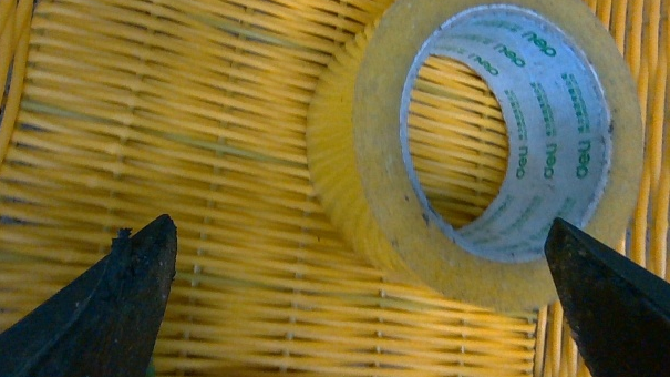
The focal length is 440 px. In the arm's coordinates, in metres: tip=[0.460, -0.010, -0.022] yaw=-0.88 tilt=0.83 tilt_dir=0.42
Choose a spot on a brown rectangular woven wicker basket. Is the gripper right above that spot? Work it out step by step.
Brown rectangular woven wicker basket: pixel (142, 78)
Going straight down, the gripper lands at: (290, 245)
Offset right in the picture ~ -0.057 m
Offset up in the picture ~ 0.054 m
Picture right, in the arm's axes = (cos(yaw), sin(yaw)) = (cos(-0.88), sin(-0.88)) = (0.637, -0.771)
Picture up, in the arm's axes = (-sin(yaw), cos(yaw)) = (0.771, 0.637)
Move = offset right * picture right + offset up * picture up = -0.057 * (0.637, -0.771) + 0.054 * (0.771, 0.637) = (0.005, 0.078) m
New position = tip + move = (0.460, -0.010) + (0.005, 0.078) = (0.465, 0.068) m
Length of the move = sqrt(0.005**2 + 0.078**2) = 0.078 m
Lined up (within 0.02 m)? 0.078 >= 0.02, so no
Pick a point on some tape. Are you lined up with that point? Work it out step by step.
Tape: pixel (553, 68)
Going straight down, the gripper lands at: (290, 245)
Offset right in the picture ~ 0.083 m
Offset up in the picture ~ 0.063 m
Picture right, in the arm's axes = (cos(yaw), sin(yaw)) = (cos(-0.88), sin(-0.88)) = (0.637, -0.771)
Picture up, in the arm's axes = (-sin(yaw), cos(yaw)) = (0.771, 0.637)
Move = offset right * picture right + offset up * picture up = 0.083 * (0.637, -0.771) + 0.063 * (0.771, 0.637) = (0.101, -0.024) m
New position = tip + move = (0.460, -0.010) + (0.101, -0.024) = (0.561, -0.034) m
Length of the move = sqrt(0.101**2 + (-0.024)**2) = 0.104 m
Lined up (within 0.02 m)? 0.104 >= 0.02, so no
